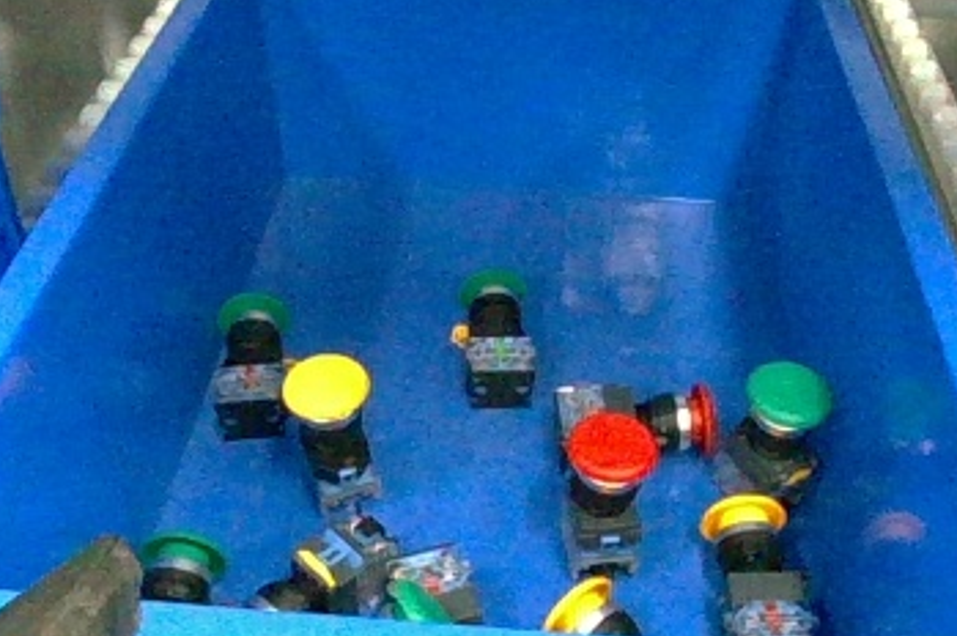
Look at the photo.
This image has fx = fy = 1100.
| gripper approach offset of the red button at (610, 450) | 31.6 centimetres |
| TCP to the yellow button at (324, 393) along tool axis | 35.8 centimetres |
| TCP lateral offset to the yellow button at (324, 393) | left by 8.1 centimetres |
